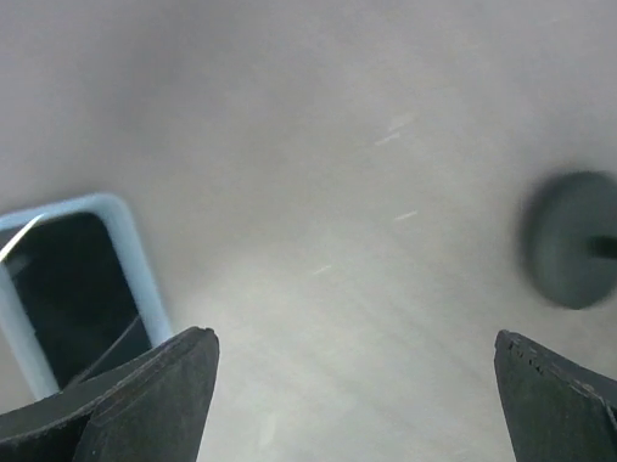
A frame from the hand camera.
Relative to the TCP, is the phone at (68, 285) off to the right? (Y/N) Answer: N
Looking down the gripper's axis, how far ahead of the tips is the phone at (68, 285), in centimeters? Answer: 10.1
